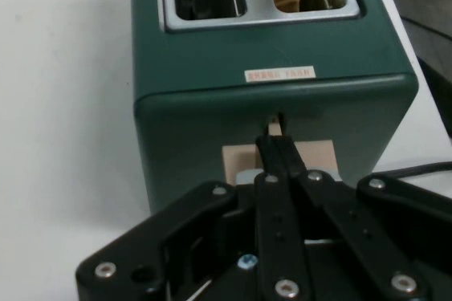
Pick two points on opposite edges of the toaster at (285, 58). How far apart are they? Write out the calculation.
Real size: about 12.2 cm
Opposite edges: (133, 63), (405, 55)
Size in pixels = sqrt((405 - 133)^2 + (63 - 55)^2) = 272 px
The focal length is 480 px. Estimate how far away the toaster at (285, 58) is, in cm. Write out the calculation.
Depth = focal length * real size / size in pixels = 480 * 12.2 / 272 = 21.5 cm
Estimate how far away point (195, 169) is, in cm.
25.0
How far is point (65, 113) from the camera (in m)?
0.395
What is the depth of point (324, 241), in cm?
12.3
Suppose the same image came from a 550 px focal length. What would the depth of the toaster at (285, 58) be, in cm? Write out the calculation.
Depth = focal length * real size / size in pixels = 550 * 12.2 / 272 = 24.7 cm
